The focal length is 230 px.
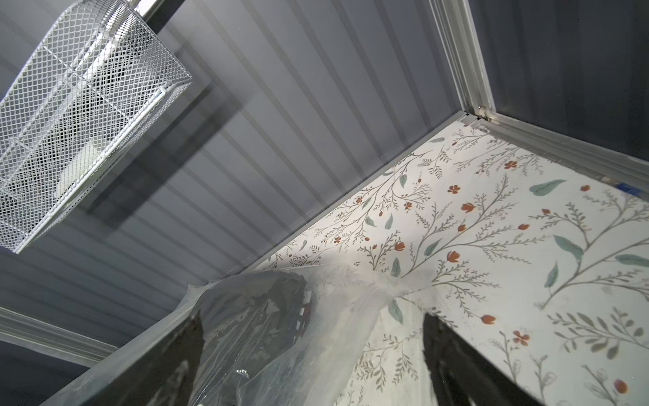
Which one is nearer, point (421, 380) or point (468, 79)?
point (421, 380)

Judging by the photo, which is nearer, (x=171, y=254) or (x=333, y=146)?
(x=333, y=146)

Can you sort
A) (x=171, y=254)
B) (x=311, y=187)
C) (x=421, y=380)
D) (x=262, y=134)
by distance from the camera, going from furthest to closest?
1. (x=171, y=254)
2. (x=311, y=187)
3. (x=262, y=134)
4. (x=421, y=380)

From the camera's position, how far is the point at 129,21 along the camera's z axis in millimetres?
302

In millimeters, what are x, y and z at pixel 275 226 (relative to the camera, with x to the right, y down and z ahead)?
(-97, 62, 567)

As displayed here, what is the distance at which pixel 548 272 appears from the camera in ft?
0.753

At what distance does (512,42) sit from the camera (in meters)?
0.332

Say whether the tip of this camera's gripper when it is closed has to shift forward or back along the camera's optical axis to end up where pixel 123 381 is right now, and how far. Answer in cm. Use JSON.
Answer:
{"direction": "back", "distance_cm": 3.3}

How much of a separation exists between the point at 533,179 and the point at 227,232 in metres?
0.573

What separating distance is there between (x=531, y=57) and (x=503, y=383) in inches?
17.03

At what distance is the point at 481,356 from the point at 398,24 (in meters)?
0.470

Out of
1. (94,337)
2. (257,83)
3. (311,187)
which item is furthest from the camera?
(94,337)

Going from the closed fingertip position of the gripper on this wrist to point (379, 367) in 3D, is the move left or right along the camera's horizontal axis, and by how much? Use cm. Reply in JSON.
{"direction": "right", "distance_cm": 7.6}

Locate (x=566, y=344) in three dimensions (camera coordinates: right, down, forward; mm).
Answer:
(216, 116, 194)

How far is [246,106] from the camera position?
0.424 meters

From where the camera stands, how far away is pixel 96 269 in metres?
0.564

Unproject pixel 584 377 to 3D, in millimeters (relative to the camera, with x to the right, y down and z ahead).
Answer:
(213, 130, 179)

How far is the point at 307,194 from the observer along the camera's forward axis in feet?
1.756

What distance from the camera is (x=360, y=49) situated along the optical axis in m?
0.404

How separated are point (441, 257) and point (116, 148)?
0.465 metres

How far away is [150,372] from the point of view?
6.6 cm

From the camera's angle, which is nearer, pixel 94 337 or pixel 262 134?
pixel 262 134

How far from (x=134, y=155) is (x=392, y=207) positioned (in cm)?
50.2

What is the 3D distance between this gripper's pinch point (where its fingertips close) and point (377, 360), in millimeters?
236

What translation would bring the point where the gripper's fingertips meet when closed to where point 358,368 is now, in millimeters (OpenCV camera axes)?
(54, 146, 187)

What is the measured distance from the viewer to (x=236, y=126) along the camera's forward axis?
44.0cm

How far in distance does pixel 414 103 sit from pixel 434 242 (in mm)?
282
